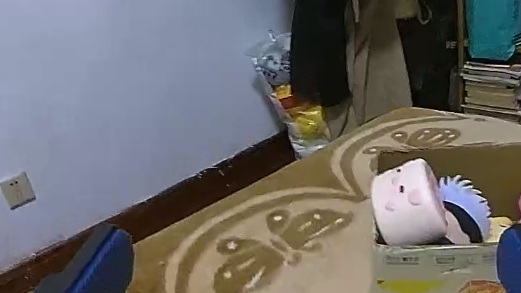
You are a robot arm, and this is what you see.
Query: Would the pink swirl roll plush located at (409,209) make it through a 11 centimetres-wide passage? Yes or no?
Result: yes
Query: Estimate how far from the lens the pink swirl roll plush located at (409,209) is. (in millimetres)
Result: about 329 millimetres
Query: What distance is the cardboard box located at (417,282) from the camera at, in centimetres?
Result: about 33.6 centimetres
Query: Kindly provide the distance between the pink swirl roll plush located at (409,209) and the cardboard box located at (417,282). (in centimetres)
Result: about 6.8 centimetres
